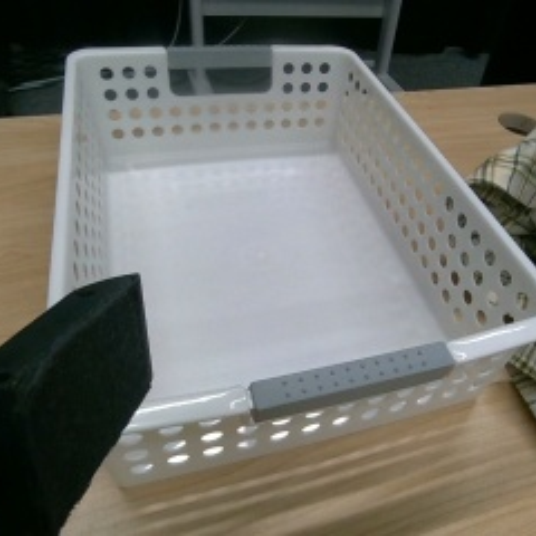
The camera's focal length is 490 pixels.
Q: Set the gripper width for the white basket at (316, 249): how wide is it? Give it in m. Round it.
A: Somewhere near 0.21 m.
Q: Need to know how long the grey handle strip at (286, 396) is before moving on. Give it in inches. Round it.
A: Approximately 3 in.
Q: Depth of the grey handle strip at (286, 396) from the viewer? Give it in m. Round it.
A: The camera is 0.17 m from the grey handle strip at (286, 396).
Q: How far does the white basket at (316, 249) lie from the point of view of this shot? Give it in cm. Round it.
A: Somewhere near 34 cm.
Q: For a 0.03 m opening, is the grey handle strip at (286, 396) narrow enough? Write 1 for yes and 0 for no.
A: 1
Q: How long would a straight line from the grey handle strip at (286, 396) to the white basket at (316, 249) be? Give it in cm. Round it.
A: Straight line: 18 cm.
